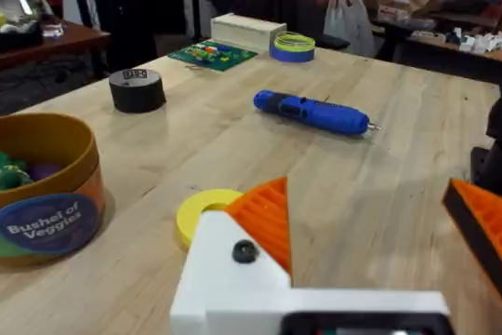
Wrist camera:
Out of the bucket and the blue screwdriver, which is closer in? Answer: bucket
Would you mind estimating how wide the black roll is? I need it in centimetres. A rough figure will do. Leave out the unit. Answer: 8
How far from the camera would you say the black roll is? I need it in centimetres. A rough figure will do. Leave out the unit. Answer: 56
